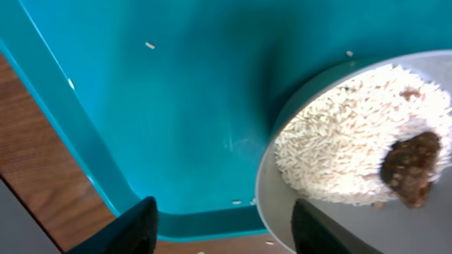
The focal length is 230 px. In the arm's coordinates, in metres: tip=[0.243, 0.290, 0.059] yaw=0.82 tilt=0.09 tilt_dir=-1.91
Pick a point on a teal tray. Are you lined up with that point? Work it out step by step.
Teal tray: pixel (162, 121)
Going straight down, the gripper lands at: (232, 134)
Offset right in the picture ≈ -0.048 m
Offset up in the picture ≈ 0.007 m
Picture right, in the arm's axes = (cos(yaw), sin(yaw)) = (cos(0.82), sin(0.82)) = (0.682, 0.731)
Picture up, in the arm's axes = (-sin(yaw), cos(yaw)) = (-0.731, 0.682)
Move = offset right * picture right + offset up * picture up = -0.048 * (0.682, 0.731) + 0.007 * (-0.731, 0.682) = (-0.038, -0.030) m
New position = tip + move = (0.243, 0.290) + (-0.038, -0.030) = (0.205, 0.260) m
Length of the move = sqrt((-0.038)^2 + (-0.030)^2) = 0.048 m
Lined up (within 0.02 m)? 0.048 >= 0.02, so no
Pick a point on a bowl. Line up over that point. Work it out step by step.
Bowl: pixel (399, 229)
Going straight down, the gripper lands at: (232, 134)
Offset right in the picture ≈ 0.099 m
Offset up in the picture ≈ -0.039 m
Picture right, in the arm's axes = (cos(yaw), sin(yaw)) = (cos(0.82), sin(0.82)) = (0.682, 0.731)
Picture up, in the arm's axes = (-sin(yaw), cos(yaw)) = (-0.731, 0.682)
Move = offset right * picture right + offset up * picture up = 0.099 * (0.682, 0.731) + (-0.039) * (-0.731, 0.682) = (0.096, 0.046) m
New position = tip + move = (0.243, 0.290) + (0.096, 0.046) = (0.339, 0.336) m
Length of the move = sqrt(0.096^2 + 0.046^2) = 0.106 m
Already lined up (within 0.02 m)? 0.106 >= 0.02, so no
